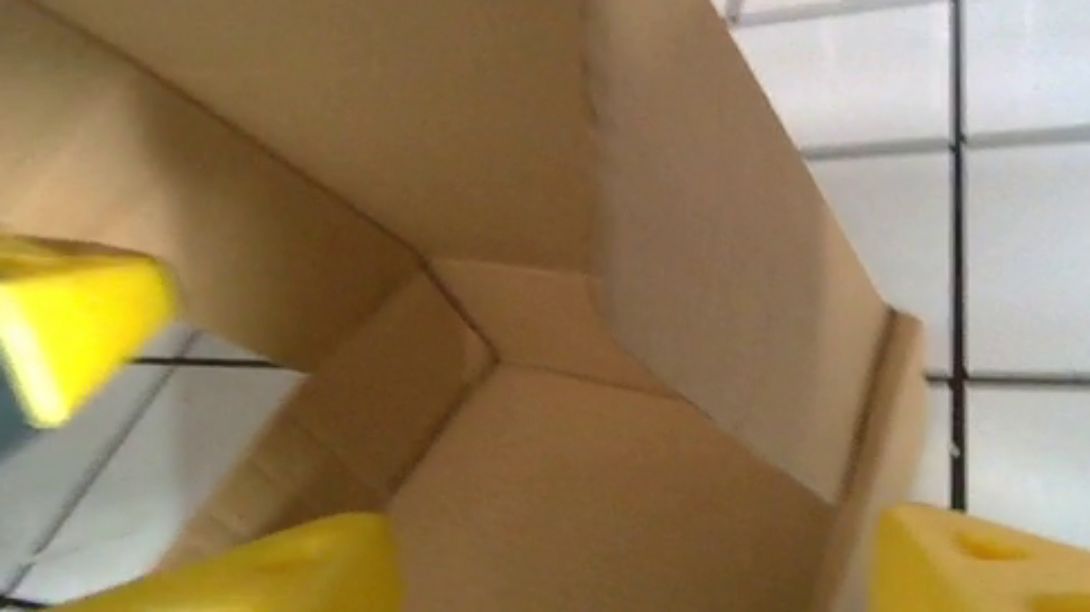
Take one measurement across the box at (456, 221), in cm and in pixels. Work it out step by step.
Physical span ≈ 17.0 cm
Endpoints: (1, 221), (835, 221)
Span in pixels = 835 − 1 = 834 px
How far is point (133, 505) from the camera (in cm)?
30.9
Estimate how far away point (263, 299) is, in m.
0.232
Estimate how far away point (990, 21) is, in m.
0.351
